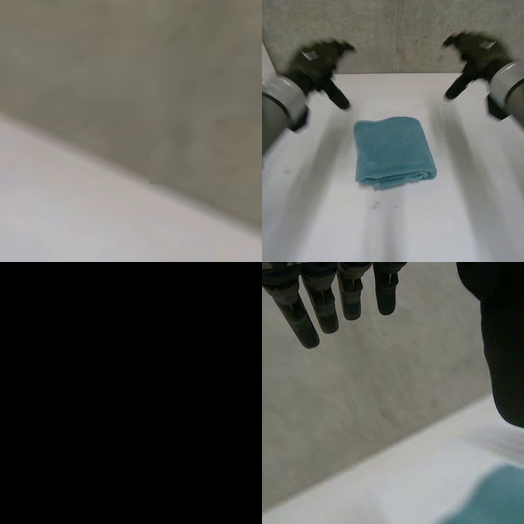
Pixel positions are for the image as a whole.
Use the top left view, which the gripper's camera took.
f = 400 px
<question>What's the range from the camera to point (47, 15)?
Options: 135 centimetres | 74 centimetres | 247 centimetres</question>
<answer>74 centimetres</answer>
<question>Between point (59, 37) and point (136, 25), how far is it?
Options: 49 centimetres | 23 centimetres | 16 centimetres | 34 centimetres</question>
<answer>16 centimetres</answer>
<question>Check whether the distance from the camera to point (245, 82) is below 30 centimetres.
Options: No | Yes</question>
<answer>No</answer>
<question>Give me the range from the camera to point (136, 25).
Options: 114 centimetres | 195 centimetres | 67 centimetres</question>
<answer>67 centimetres</answer>
